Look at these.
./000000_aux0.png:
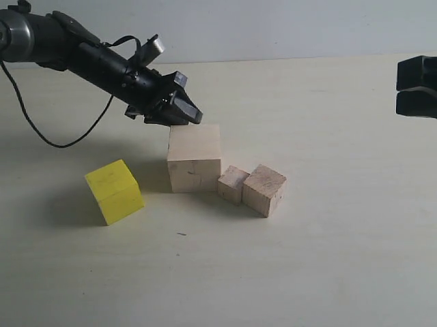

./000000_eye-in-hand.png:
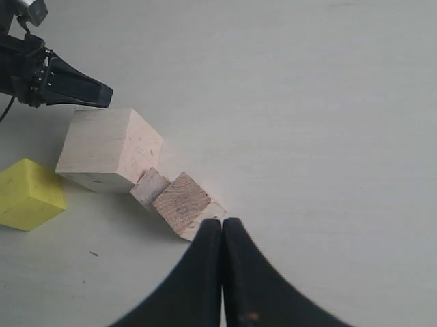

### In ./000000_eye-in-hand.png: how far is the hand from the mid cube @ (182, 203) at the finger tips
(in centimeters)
about 22.6cm

